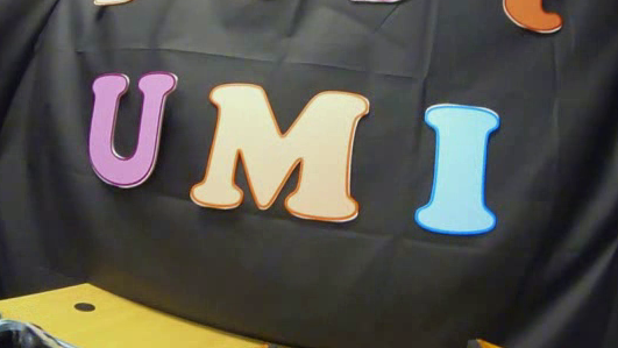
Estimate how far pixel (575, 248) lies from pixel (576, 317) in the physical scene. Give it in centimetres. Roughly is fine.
My estimate is 19 centimetres.

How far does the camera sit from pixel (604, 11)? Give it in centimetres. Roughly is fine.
About 67 centimetres.

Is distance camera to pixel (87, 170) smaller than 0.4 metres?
no

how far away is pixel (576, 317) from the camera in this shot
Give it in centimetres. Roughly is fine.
Close to 62 centimetres.

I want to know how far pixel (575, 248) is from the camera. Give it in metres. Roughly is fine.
About 0.64 metres.

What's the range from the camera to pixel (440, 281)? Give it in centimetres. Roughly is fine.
Roughly 70 centimetres from the viewpoint.

